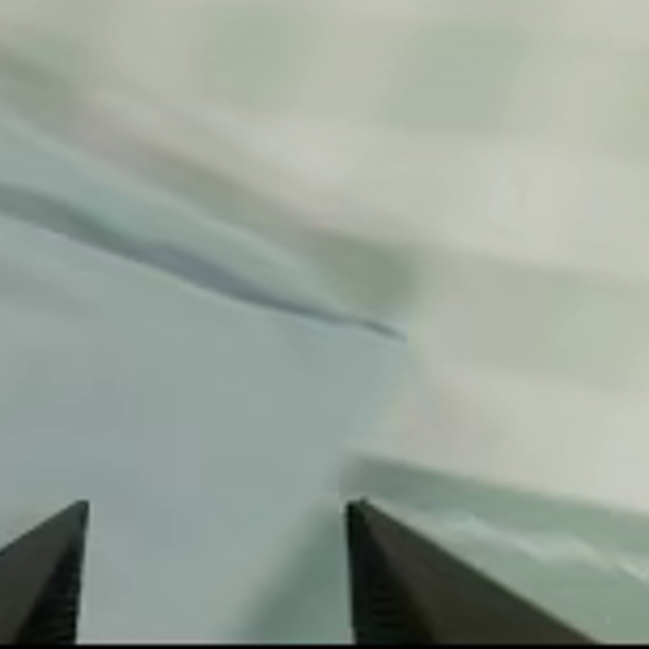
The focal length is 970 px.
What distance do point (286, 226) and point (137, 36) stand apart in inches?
4.01

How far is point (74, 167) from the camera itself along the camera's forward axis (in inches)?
15.22

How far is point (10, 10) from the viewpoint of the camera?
404 millimetres

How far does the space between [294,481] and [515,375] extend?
89 millimetres

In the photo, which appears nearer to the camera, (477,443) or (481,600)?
(481,600)

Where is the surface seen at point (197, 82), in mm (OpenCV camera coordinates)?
(-49, -94, 375)

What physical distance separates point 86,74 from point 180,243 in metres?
0.084

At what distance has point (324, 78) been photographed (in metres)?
0.359

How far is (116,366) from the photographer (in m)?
0.381

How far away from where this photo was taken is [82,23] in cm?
39.2

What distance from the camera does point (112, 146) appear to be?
383 mm

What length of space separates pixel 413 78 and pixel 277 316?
0.318 feet

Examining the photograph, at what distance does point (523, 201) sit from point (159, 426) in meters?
0.159

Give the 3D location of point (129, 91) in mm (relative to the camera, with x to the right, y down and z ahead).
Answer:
(-78, -93, 383)

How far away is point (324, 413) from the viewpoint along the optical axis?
0.357 m

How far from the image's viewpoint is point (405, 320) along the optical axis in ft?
1.139

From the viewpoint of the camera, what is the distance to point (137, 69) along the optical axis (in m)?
0.383

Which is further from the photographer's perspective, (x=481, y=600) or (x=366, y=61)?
(x=366, y=61)

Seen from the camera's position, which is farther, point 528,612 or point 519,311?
point 519,311

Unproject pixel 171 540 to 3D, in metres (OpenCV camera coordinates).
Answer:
(-0.059, 0.085, 0.375)

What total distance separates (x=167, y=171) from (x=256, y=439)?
109 millimetres
